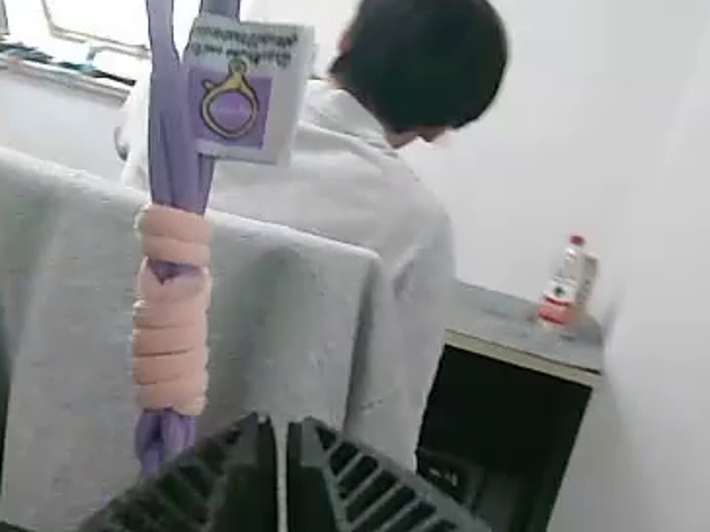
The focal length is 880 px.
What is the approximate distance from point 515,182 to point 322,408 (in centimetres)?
150.7

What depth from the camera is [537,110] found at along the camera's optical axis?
210.6 centimetres

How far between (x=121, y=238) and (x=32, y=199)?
8.4 centimetres

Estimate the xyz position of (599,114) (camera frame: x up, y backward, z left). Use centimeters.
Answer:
(35.8, -207.2, -57.7)

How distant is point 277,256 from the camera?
697 mm

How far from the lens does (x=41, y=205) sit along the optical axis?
28.51 inches

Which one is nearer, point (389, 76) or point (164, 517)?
point (164, 517)

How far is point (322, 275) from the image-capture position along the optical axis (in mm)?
703

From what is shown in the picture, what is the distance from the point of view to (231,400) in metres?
0.720

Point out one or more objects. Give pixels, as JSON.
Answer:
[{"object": "strap", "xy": [172, 115]}]

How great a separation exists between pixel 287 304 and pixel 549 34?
5.230ft

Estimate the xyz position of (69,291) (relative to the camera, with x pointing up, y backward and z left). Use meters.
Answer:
(-0.021, -0.714, 0.231)

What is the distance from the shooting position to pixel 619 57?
2.053 metres

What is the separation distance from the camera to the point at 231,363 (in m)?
0.710

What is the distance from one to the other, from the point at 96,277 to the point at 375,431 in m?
0.265

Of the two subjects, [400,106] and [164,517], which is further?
[400,106]

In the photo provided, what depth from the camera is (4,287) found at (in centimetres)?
73.6
